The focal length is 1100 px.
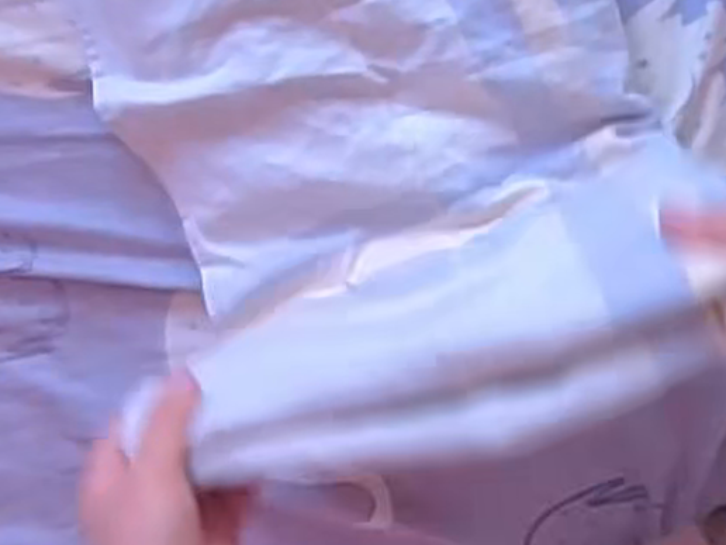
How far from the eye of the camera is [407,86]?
2.215 feet

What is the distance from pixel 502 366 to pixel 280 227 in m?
0.261

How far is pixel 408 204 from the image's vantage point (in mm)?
699

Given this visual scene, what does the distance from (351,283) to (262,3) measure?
182 mm

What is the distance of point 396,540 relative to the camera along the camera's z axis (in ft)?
2.605

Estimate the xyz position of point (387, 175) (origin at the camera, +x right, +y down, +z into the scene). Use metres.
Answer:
(0.015, -0.060, 0.672)

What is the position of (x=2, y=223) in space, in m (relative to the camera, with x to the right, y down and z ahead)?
(-0.230, -0.033, 0.711)

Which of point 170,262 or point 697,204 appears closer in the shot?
point 697,204

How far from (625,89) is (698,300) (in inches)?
9.22

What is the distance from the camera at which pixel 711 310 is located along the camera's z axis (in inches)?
18.37

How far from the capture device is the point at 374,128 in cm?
67.0

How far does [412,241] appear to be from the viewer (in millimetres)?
695

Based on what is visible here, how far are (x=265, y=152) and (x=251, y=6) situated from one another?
0.296ft

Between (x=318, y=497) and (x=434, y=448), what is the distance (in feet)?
0.917

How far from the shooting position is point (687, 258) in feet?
1.530

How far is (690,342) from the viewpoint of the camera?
46.9cm

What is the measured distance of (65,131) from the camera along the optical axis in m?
0.702

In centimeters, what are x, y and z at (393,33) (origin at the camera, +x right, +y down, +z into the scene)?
(1.9, -14.5, 65.7)

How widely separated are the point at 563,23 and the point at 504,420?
0.268m
